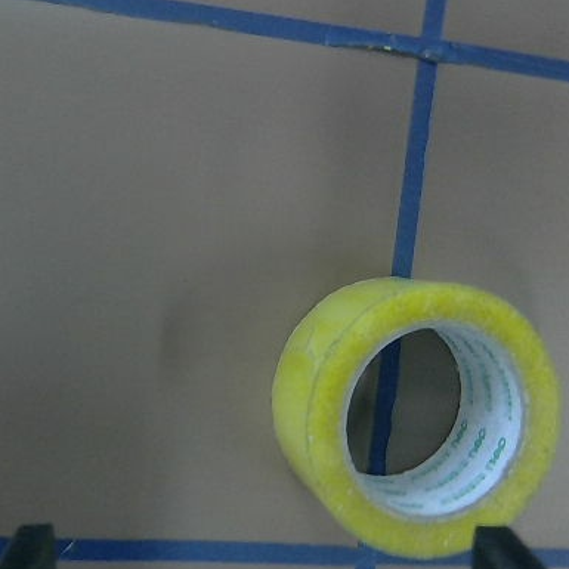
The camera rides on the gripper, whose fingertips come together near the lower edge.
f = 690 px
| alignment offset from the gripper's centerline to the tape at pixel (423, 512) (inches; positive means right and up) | 3.0, -1.8 |
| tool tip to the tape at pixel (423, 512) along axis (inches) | 4.7 |
